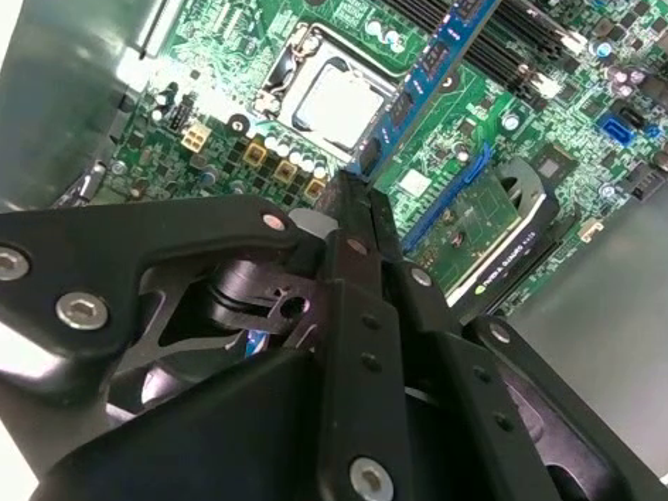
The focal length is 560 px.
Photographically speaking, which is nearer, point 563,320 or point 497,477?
point 497,477

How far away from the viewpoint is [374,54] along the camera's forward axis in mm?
267

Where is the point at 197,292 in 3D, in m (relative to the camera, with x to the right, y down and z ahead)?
(-0.027, 0.008, 0.111)

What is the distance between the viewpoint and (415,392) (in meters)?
0.10

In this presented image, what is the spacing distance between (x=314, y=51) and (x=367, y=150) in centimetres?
10.2

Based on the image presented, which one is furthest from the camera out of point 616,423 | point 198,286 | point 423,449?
point 616,423

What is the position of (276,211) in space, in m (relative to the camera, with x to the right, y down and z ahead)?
(-0.012, -0.008, 0.121)

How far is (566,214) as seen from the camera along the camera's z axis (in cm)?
30.5

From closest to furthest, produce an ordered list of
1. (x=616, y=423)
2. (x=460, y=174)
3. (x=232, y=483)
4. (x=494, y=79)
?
(x=232, y=483) < (x=616, y=423) < (x=494, y=79) < (x=460, y=174)

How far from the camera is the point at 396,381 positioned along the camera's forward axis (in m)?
0.09

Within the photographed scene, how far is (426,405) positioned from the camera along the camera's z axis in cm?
9.5

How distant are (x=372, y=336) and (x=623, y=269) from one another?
23.7cm

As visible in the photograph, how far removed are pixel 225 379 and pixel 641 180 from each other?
274mm

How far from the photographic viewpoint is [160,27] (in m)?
0.26

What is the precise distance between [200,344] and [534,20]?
216 millimetres

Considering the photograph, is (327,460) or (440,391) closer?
(327,460)

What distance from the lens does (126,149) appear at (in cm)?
29.4

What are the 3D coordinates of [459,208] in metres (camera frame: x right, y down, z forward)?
(0.061, -0.021, 0.279)

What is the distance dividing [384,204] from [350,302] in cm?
7.1

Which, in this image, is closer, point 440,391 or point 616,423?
point 440,391

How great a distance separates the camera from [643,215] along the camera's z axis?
289mm

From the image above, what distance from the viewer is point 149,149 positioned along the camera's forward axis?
29.3 cm

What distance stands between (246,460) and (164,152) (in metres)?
0.25
